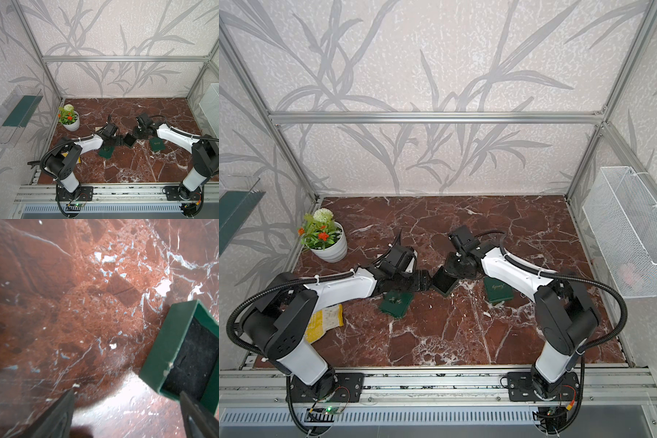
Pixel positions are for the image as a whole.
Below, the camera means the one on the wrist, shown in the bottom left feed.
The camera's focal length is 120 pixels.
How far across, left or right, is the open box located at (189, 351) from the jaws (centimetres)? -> Around 6.2 cm right.
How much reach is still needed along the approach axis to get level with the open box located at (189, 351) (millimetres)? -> Looks like 39 mm.
